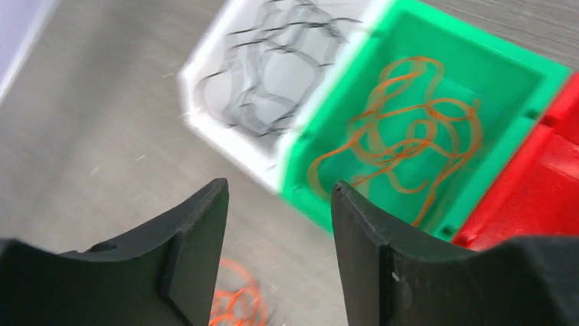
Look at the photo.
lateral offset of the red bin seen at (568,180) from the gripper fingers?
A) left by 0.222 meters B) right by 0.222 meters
B)
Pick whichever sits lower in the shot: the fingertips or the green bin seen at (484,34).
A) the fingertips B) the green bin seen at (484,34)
A)
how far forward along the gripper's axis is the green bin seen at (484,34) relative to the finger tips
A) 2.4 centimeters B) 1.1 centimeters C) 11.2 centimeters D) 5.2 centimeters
C)
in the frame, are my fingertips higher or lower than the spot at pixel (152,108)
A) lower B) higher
A)
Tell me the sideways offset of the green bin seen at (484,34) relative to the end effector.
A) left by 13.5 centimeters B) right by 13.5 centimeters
B)
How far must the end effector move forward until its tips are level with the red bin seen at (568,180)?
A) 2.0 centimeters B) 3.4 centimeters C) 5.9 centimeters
C)
